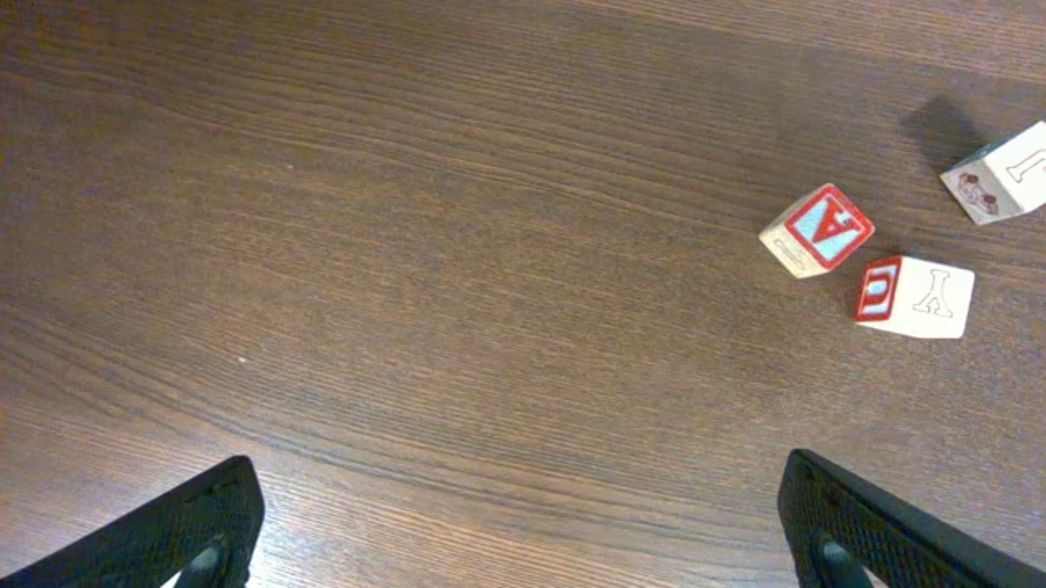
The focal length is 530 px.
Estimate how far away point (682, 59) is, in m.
0.279
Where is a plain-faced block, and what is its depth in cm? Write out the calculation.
Location: (917, 293)
Edge pixels: (907, 335), (923, 260)
Apparent span = √((923 - 907)² + (335 - 260)²) = 77 px
Actual span ≈ 3.4 cm
Distance from the camera = focal length · actual span / apparent span = 530 · 3.4 / 77 = 23.4 cm
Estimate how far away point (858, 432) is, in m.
0.258
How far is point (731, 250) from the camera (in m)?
0.269
